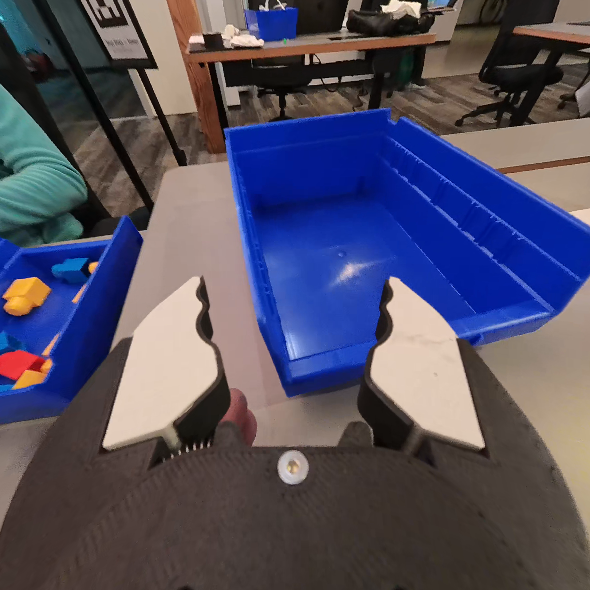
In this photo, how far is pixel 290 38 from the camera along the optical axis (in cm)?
127.1

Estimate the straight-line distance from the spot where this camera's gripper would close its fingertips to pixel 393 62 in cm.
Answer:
174.1

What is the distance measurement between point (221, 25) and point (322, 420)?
3.95m

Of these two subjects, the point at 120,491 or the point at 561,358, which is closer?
the point at 120,491

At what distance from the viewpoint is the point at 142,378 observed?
71 millimetres

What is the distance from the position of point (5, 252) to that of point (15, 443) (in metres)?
0.30

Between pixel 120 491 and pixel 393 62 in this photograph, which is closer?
pixel 120 491

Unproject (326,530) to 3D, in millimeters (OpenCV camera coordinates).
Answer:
(5, 39, 41)

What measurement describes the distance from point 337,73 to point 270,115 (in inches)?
85.13

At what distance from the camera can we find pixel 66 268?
41.9 centimetres

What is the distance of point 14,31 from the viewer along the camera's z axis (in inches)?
153.12

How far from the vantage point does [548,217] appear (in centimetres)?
17.2

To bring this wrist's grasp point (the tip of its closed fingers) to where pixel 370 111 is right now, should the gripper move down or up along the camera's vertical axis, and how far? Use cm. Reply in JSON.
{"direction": "up", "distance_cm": 21.5}

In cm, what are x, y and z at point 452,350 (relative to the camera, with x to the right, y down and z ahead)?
(5.1, 1.8, 8.0)

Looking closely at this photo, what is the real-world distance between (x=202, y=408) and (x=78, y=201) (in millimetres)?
810

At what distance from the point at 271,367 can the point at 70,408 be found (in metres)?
0.16

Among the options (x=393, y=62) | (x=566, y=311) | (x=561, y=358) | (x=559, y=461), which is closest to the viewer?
(x=559, y=461)

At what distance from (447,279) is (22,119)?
0.88 metres

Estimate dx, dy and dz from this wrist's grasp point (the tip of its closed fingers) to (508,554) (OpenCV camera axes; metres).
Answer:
(0.034, 0.051, -0.104)

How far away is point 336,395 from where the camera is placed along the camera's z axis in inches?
7.75

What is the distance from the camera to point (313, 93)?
12.000 feet

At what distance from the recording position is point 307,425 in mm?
184

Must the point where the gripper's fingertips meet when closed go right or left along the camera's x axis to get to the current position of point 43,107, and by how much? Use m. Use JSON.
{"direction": "left", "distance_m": 0.633}

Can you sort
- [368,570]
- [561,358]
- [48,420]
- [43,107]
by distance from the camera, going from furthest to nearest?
[43,107] > [48,420] > [561,358] > [368,570]

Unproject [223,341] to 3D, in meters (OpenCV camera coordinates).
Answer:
(-0.067, 0.043, 0.231)

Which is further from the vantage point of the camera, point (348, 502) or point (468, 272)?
point (468, 272)

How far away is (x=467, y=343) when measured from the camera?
8.3 cm
